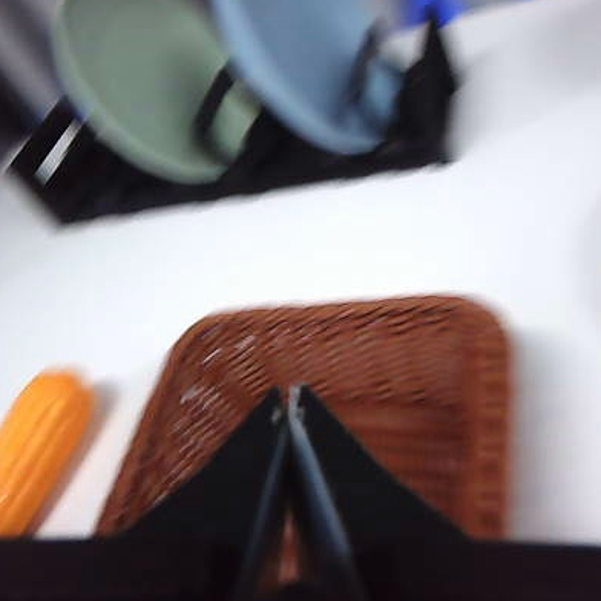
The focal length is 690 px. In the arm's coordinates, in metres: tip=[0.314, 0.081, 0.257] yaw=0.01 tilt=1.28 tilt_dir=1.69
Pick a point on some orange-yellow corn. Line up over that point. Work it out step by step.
Orange-yellow corn: at (25, 453)
Going straight down, the gripper lands: below the image
Error right in the image: about -0.243 m
Error up in the image: about 0.186 m
Image right, in the arm's axes = (cos(yaw), sin(yaw)) = (cos(0.01), sin(0.01)) = (1.000, 0.010)
Image up, in the arm's axes = (-sin(yaw), cos(yaw)) = (-0.010, 1.000)
Move = error right * image right + error up * image up = -0.243 * (1.000, 0.010) + 0.186 * (-0.010, 1.000) = (-0.245, 0.184) m
Goal = tip + move = (0.314, 0.081) + (-0.245, 0.184) = (0.069, 0.265) m
Distance to move = sqrt((-0.245)^2 + 0.184^2) = 0.306 m
Lined up already (within 0.02 m)? 0.306 >= 0.02, so no
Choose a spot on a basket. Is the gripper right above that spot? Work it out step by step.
Basket: at (354, 397)
Going straight down, the gripper lands: below the image
Error right in the image: about -0.036 m
Error up in the image: about 0.188 m
Image right, in the arm's axes = (cos(yaw), sin(yaw)) = (cos(0.01), sin(0.01)) = (1.000, 0.010)
Image up, in the arm's axes = (-sin(yaw), cos(yaw)) = (-0.010, 1.000)
Move = error right * image right + error up * image up = -0.036 * (1.000, 0.010) + 0.188 * (-0.010, 1.000) = (-0.038, 0.188) m
Goal = tip + move = (0.314, 0.081) + (-0.038, 0.188) = (0.276, 0.269) m
Distance to move = sqrt((-0.038)^2 + 0.188^2) = 0.192 m
Lined up (within 0.02 m)? 0.192 >= 0.02, so no
